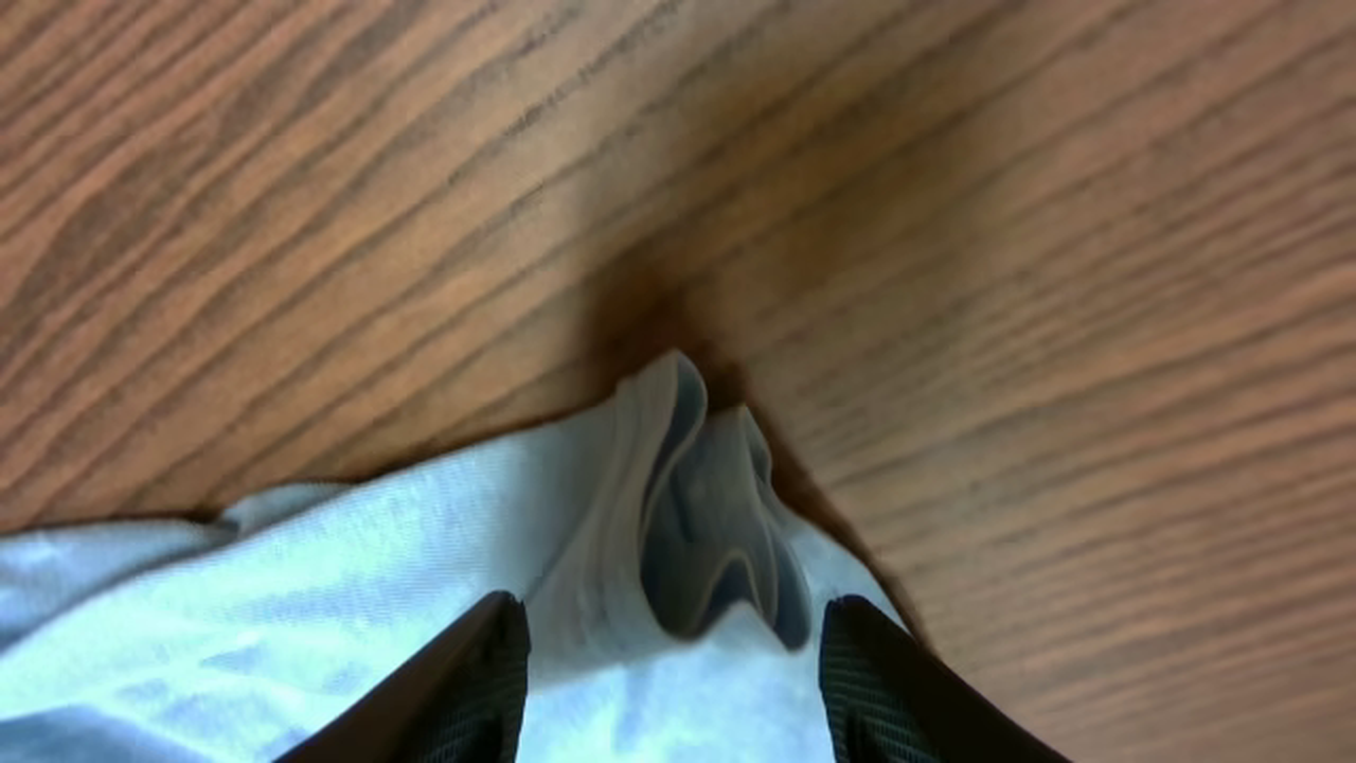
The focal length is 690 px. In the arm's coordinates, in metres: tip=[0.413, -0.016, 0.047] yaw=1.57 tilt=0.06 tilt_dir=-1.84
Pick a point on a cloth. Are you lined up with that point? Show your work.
Cloth: at (200, 636)
Going straight down, the gripper lands at: (685, 471)
Error right in the image ≈ -0.113 m
Error up in the image ≈ -0.050 m
Image right, in the arm's axes = (cos(yaw), sin(yaw)) = (cos(1.57), sin(1.57)) = (0.001, 1.000)
Image up, in the arm's axes = (-sin(yaw), cos(yaw)) = (-1.000, 0.001)
Move = error right · image right + error up · image up = -0.113 · (0.001, 1.000) + (-0.050) · (-1.000, 0.001) = (0.050, -0.113) m
Target = tip + move = (0.413, -0.016) + (0.050, -0.113) = (0.463, -0.129) m
Length of the move = √(0.050² + (-0.113)²) = 0.124 m
Lined up (within 0.02 m)? 0.124 ≥ 0.02, so no
